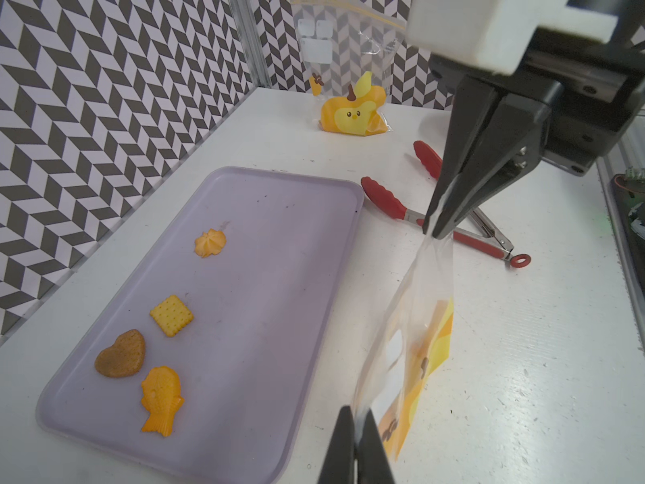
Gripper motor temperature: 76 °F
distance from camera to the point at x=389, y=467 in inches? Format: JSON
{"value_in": 2.5}
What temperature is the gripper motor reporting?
76 °F
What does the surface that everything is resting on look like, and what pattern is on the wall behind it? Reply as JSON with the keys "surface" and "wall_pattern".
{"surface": "white tabletop", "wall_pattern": "black and white zigzag of slanted blocks"}
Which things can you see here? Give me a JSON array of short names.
["lilac tray", "heart-shaped brown item", "orange fish-shaped item", "yellow square cracker-like item", "small orange flower-like item", "tongs with red grips", "clear bags with yellow and orange designs", "robot gripper"]
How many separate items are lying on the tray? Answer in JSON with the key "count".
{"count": 4}
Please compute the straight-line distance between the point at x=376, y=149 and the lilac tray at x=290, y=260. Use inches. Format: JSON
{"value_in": 10.3}
